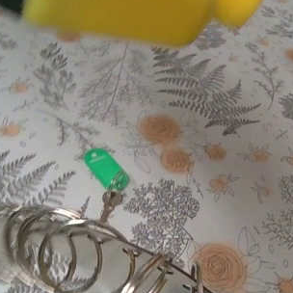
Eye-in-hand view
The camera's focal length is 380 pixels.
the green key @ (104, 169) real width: 2 cm.
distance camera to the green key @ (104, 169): 31 cm.
